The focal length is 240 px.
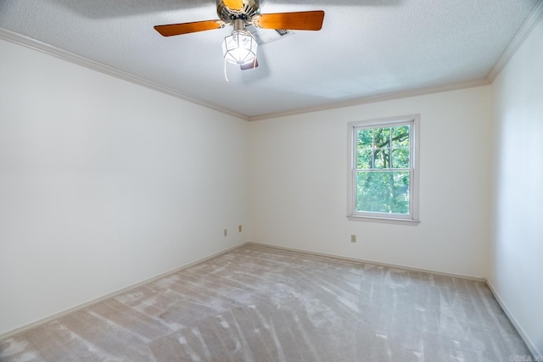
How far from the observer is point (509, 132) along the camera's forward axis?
2.30 meters

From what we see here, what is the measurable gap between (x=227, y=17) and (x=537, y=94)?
90.9 inches

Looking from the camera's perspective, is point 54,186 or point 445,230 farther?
point 445,230

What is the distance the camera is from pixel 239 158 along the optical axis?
4547 millimetres

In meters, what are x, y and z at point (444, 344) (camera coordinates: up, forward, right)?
(-1.26, 1.84, 1.33)

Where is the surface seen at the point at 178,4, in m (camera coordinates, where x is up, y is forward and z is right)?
(1.23, 1.67, -0.65)

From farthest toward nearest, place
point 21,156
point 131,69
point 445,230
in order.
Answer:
point 445,230 → point 131,69 → point 21,156

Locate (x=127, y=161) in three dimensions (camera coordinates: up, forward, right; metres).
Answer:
(0.23, 2.79, -1.68)

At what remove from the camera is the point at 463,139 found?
303 centimetres

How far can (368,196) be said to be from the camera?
372 cm

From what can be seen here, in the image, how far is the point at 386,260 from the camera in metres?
3.48

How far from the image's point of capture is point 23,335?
1.96m

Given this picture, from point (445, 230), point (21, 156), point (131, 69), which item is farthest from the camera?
point (445, 230)

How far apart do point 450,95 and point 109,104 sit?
4.12 meters

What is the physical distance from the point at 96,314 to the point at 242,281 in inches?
58.2

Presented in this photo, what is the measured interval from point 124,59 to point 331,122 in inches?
114

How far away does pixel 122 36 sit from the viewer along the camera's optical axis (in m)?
2.03

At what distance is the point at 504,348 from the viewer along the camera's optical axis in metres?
1.78

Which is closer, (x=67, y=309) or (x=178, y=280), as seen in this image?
(x=67, y=309)

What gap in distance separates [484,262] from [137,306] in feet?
13.2

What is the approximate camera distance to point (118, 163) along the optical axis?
106 inches

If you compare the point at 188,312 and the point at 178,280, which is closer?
the point at 188,312

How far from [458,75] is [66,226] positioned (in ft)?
14.8
